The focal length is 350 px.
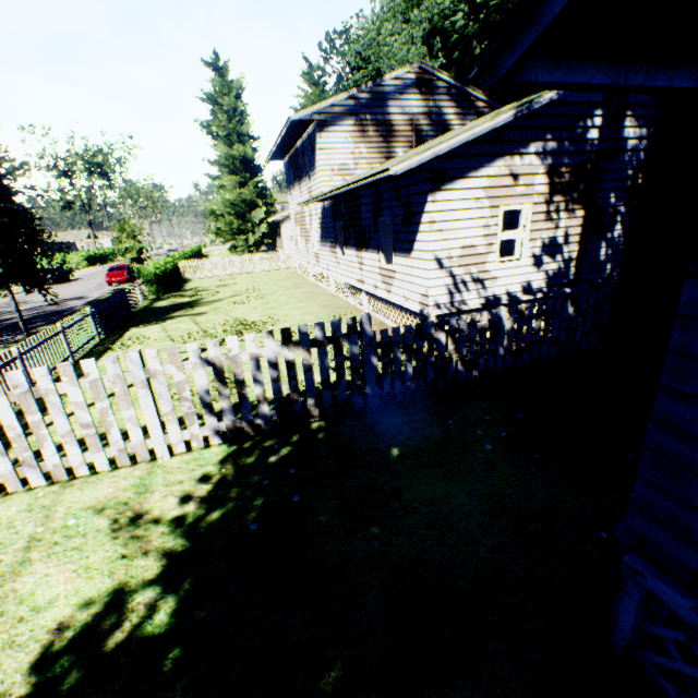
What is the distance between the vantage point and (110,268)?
29391 mm

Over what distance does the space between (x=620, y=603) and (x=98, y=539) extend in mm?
5648

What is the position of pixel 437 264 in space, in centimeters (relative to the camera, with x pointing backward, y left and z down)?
(-903, -230, -219)

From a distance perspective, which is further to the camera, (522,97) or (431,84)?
(522,97)

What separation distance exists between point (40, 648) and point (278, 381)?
396 centimetres

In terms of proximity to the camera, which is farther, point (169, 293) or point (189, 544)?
point (169, 293)

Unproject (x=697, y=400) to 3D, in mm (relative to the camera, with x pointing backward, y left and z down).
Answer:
(-2055, -2051, 305)

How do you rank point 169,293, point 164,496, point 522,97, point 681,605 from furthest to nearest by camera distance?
point 522,97 > point 169,293 > point 164,496 > point 681,605

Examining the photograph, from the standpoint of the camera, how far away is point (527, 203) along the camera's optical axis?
9.32 m

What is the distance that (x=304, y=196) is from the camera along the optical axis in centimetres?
2078

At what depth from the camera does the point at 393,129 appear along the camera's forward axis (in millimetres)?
17219

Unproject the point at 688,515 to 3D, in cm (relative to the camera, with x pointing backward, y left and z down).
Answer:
(-221, -215, 105)

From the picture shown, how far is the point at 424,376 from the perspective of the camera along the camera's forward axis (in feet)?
26.8

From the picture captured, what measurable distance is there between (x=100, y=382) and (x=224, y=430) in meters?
1.98

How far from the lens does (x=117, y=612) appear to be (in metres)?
3.54

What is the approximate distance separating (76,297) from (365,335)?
2772 centimetres

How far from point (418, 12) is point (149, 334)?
3146 cm

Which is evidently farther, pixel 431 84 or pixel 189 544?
pixel 431 84

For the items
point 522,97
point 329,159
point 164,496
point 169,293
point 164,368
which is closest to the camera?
point 164,496

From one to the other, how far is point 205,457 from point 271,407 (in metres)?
1.77

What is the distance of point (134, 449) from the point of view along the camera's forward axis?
570cm

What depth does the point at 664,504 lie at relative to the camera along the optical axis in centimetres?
233

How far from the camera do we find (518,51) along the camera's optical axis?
2184 mm
